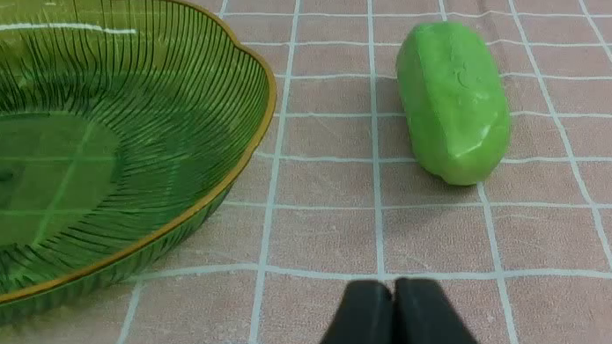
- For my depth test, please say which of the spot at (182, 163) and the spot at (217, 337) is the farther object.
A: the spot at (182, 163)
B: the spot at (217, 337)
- A
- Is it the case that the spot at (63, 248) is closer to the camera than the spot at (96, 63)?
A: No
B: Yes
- B
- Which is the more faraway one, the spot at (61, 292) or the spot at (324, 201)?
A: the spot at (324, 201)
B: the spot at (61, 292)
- A
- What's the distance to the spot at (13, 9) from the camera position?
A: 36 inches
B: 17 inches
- B
